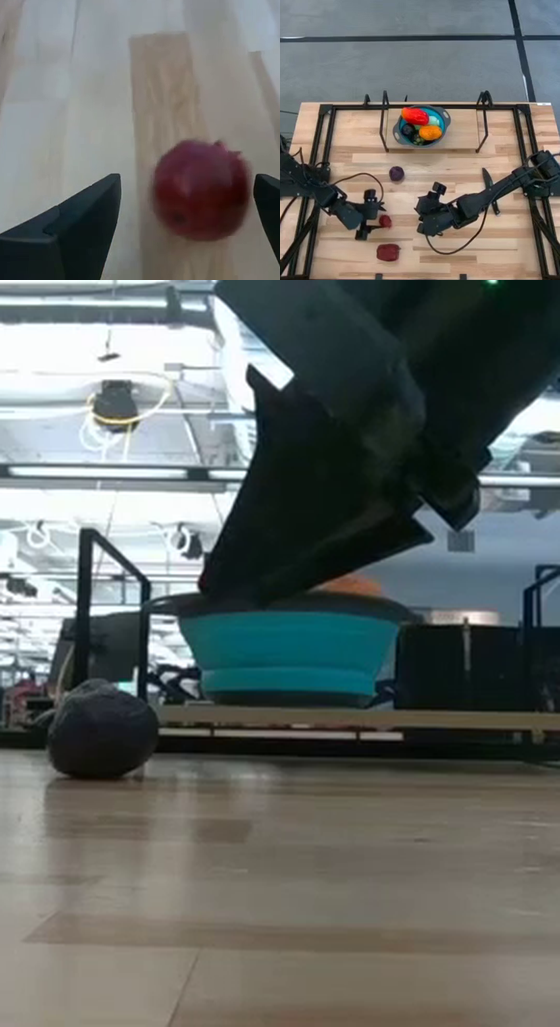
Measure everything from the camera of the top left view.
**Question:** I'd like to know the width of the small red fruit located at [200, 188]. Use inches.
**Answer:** I'd say 1.6 inches.

